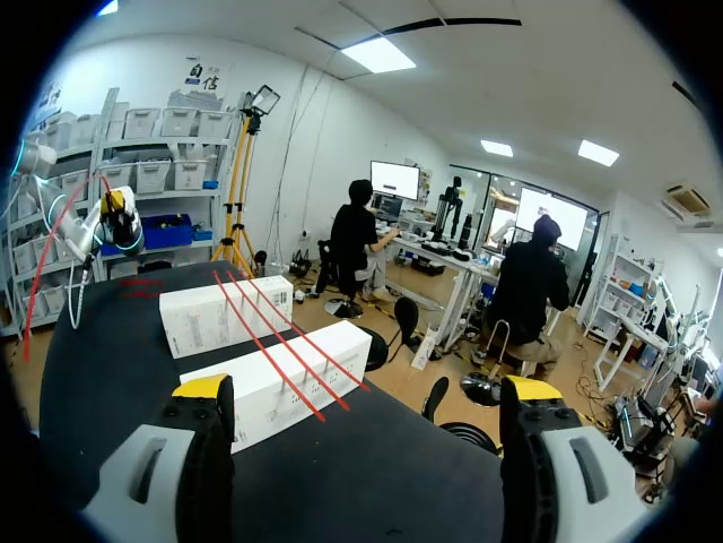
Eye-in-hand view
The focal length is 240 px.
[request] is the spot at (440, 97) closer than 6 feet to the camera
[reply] no
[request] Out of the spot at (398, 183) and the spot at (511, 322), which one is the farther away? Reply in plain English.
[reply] Between the spot at (511, 322) and the spot at (398, 183), the one that lies farther from the camera is the spot at (398, 183).
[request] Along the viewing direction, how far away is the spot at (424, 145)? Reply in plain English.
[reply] The z-distance from the camera to the spot at (424, 145) is 14.4 feet.
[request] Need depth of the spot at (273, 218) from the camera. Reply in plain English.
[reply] The camera is separated from the spot at (273, 218) by 8.6 feet.
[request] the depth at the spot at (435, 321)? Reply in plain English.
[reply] From the lens, the spot at (435, 321) is about 7.9 feet away.
